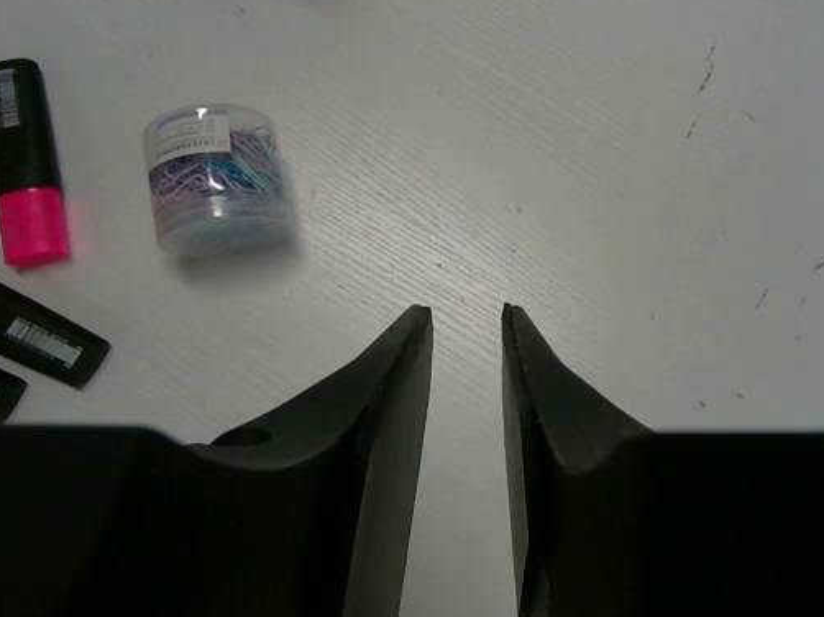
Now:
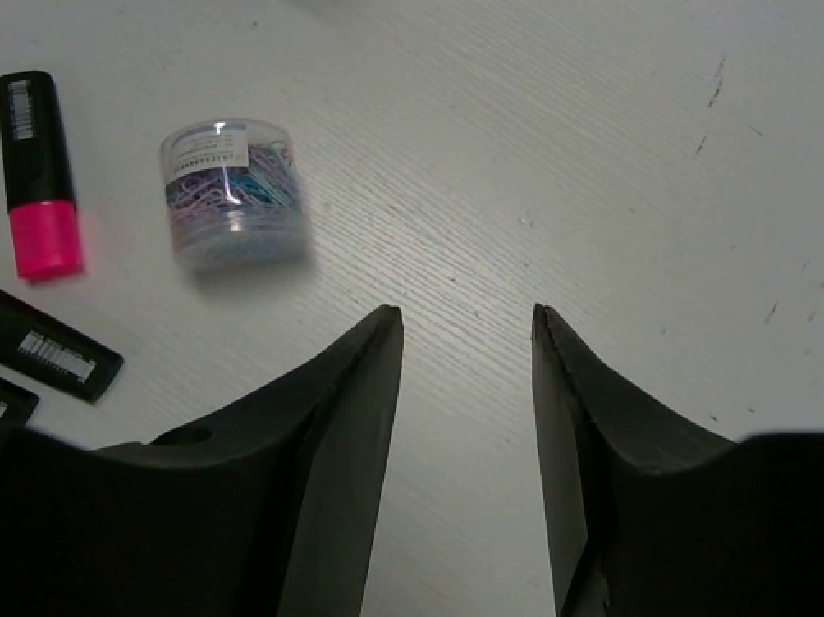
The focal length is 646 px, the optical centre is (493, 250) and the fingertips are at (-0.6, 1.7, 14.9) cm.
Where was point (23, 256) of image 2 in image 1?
[10, 243]
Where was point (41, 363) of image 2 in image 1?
[28, 348]
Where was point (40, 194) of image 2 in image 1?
[27, 181]
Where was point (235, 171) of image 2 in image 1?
[217, 156]
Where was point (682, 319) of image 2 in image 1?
[671, 305]
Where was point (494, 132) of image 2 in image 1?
[482, 117]
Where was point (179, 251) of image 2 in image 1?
[163, 237]
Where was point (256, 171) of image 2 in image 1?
[239, 157]
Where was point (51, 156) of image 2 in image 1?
[38, 143]
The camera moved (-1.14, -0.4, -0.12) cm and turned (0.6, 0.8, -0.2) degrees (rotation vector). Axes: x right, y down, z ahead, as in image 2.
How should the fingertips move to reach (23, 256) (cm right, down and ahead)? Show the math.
In image 1: (10, 243)
Lens distortion: small
Without the rotation = (10, 243) rotated by (-0.6, -0.8, 0.2) degrees = (-4, 248)
Shift in x = -4 − 23 = -27 px
Pixels from centre = -4 − 493 = -497 px
Depth = (focal length × move right − pixels from centre × move ahead) / shift = (646 × (-1.14) − (-497) × (-0.12)) / (-27) = (-736.44 − 59.64) / (-27) = -796.08 / (-27) = 29.5 cm
Right of the camera ≈ -21.8 cm
Down from the camera ≈ 0.3 cm
From the fingertips = (right, down, depth) − fingertips = (-21.8, 0.3, 29.5) − (-0.6, 1.7, 14.9) = (-21.2, -1.4, 14.6) cm
Between the fingers? no
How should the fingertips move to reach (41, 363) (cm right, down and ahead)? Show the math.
In image 1: (28, 348)
Lens distortion: small
Without the rotation = (28, 348) rotated by (-0.6, -0.8, 0.2) degrees = (13, 354)
Shift in x = 13 − 41 = -28 px
Pixels from centre = 13 − 493 = -480 px
Depth = (focal length × move right − pixels from centre × move ahead) / shift = (646 × (-1.14) − (-480) × (-0.12)) / (-28) = (-736.44 − 57.6) / (-28) = -794.04 / (-28) = 28.4 cm
Right of the camera ≈ -20.2 cm
Down from the camera ≈ 5.0 cm
From the fingertips = (right, down, depth) − fingertips = (-20.2, 5.0, 28.4) − (-0.6, 1.7, 14.9) = (-19.6, 3.3, 13.5) cm
Between the fingers? no
